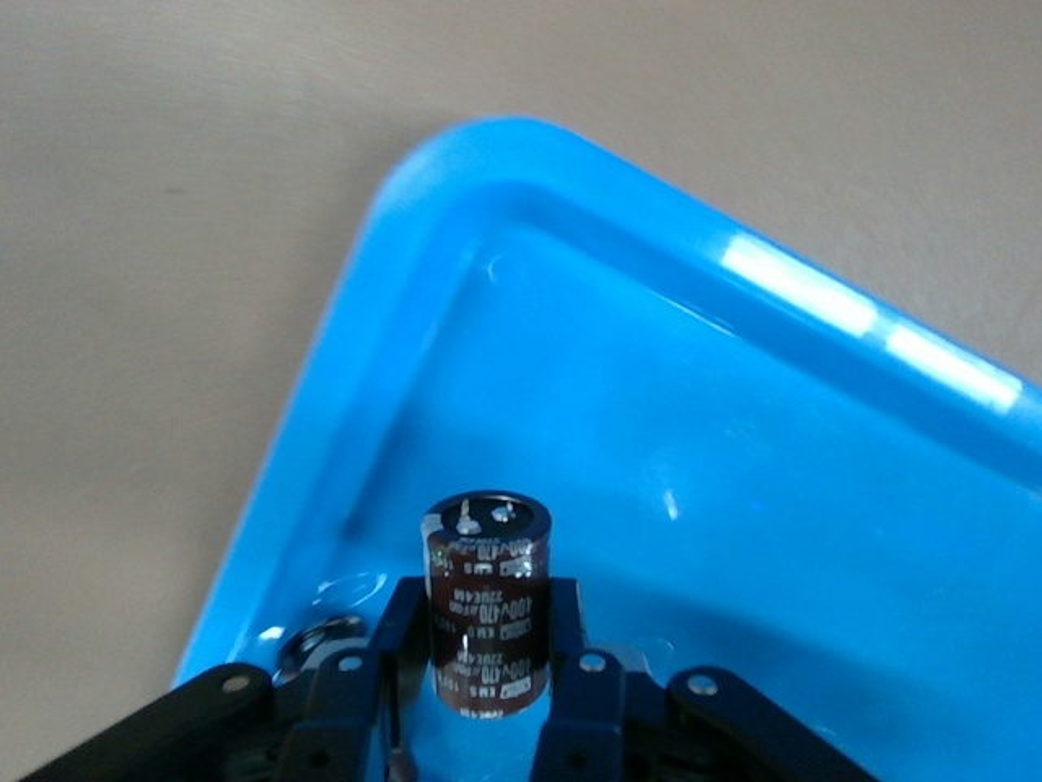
How long is the dark brown electrolytic capacitor at (485, 595) please? 2.0 inches
For the dark brown electrolytic capacitor at (485, 595), is its width over 2 inches? no
